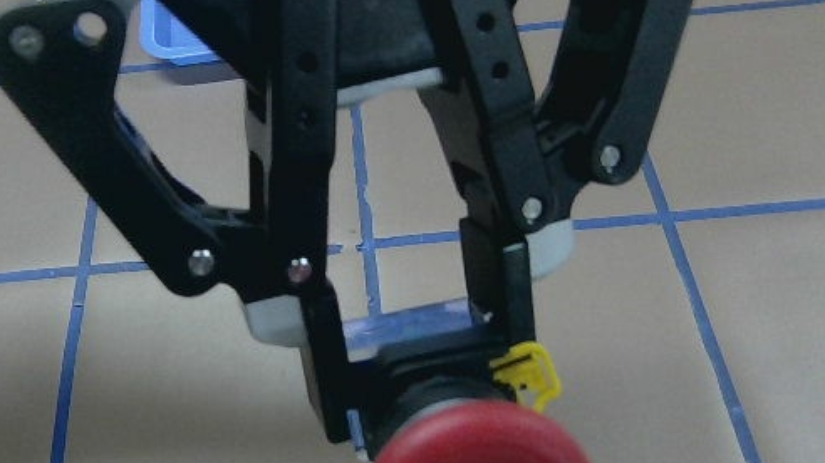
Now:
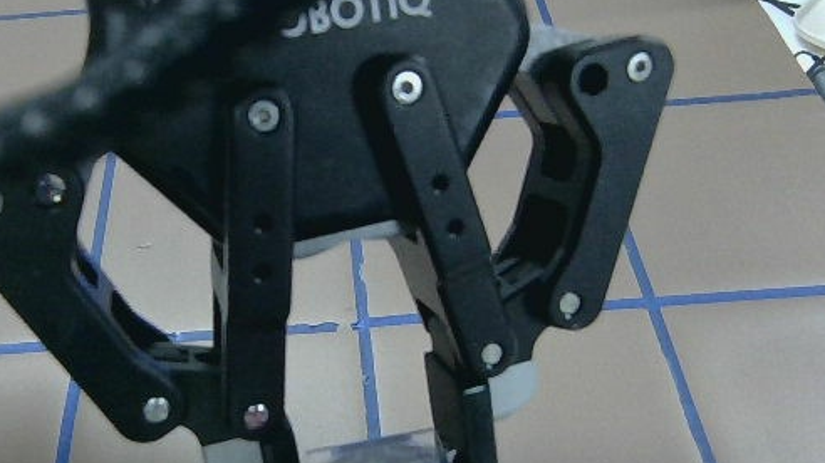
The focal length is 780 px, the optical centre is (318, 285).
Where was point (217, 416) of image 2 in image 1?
moved
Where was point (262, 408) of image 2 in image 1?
moved
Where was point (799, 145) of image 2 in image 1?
[824, 53]
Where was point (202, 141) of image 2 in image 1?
moved
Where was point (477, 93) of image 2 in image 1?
moved
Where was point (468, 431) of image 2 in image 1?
moved
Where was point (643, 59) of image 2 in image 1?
moved
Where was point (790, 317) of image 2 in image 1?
[811, 231]
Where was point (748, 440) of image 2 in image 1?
[764, 355]
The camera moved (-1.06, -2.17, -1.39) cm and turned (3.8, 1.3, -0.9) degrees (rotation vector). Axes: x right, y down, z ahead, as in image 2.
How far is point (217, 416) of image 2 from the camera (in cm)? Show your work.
Same point in image 1: it moved, so can't triangulate
Depth by eye ≈ 17.2 cm
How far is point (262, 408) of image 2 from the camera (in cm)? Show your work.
Same point in image 1: it moved, so can't triangulate
Depth by eye ≈ 17.0 cm
